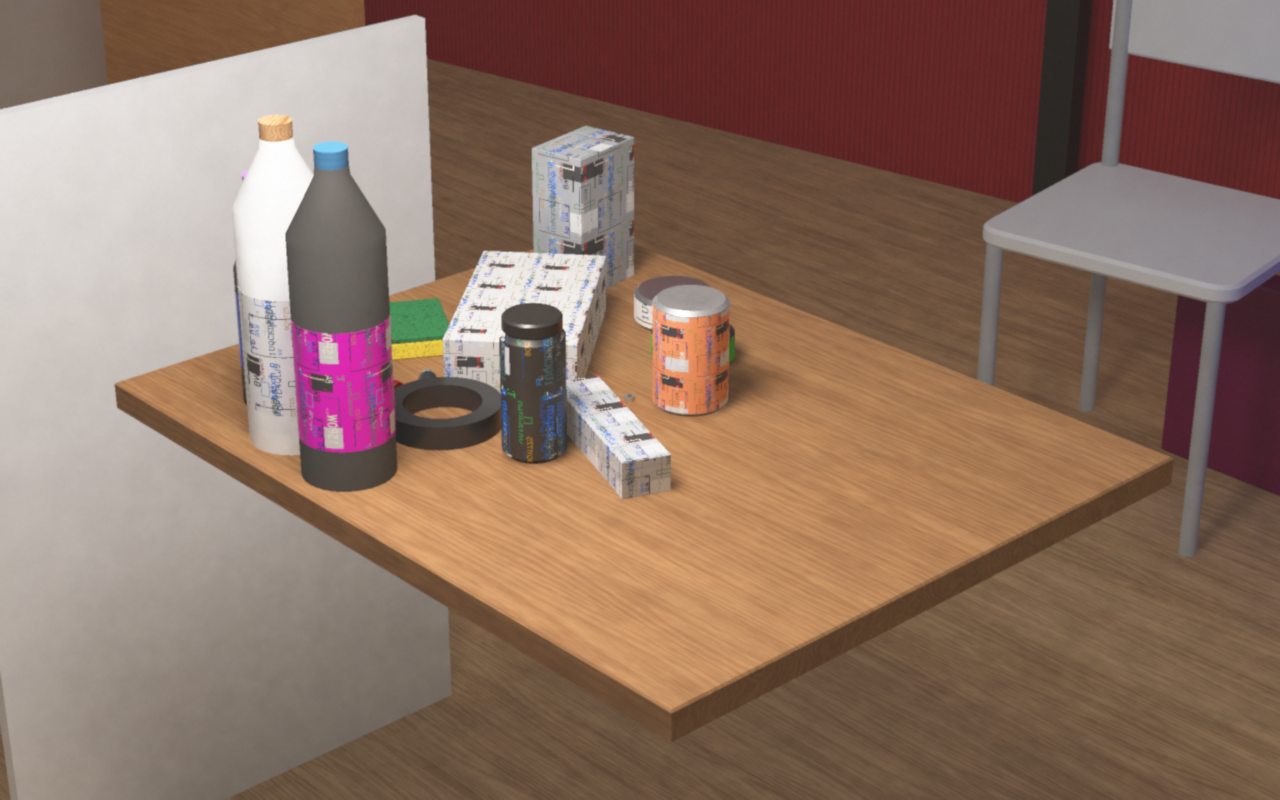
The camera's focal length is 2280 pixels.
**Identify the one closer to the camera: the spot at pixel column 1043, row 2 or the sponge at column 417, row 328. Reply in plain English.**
The sponge at column 417, row 328 is nearer.

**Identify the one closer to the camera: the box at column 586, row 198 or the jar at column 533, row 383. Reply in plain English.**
The jar is nearer.

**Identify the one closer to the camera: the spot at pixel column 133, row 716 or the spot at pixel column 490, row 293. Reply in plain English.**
The spot at pixel column 490, row 293 is nearer.

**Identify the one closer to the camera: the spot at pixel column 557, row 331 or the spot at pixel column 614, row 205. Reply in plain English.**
The spot at pixel column 557, row 331 is nearer.

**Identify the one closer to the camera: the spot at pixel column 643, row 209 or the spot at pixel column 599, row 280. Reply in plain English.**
The spot at pixel column 599, row 280 is nearer.

